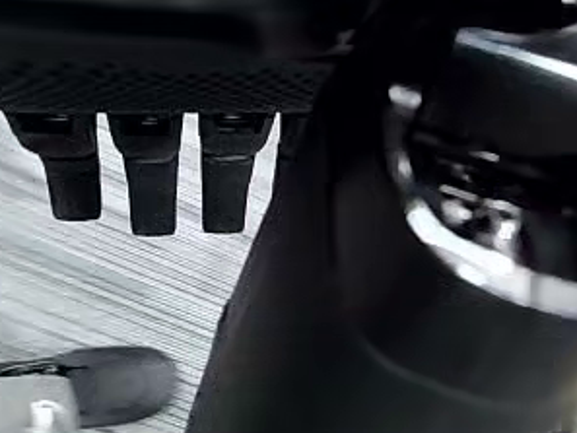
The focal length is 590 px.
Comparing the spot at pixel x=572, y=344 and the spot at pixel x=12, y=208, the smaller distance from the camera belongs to the spot at pixel x=572, y=344.
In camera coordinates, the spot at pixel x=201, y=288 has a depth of 0.61 m.
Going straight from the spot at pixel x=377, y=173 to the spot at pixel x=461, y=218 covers 0.01 m.
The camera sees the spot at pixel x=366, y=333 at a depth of 0.07 m.
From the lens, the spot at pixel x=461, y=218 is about 0.06 m away.
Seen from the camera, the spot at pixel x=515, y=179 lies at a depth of 0.07 m.
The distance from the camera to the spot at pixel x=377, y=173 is 0.06 m.
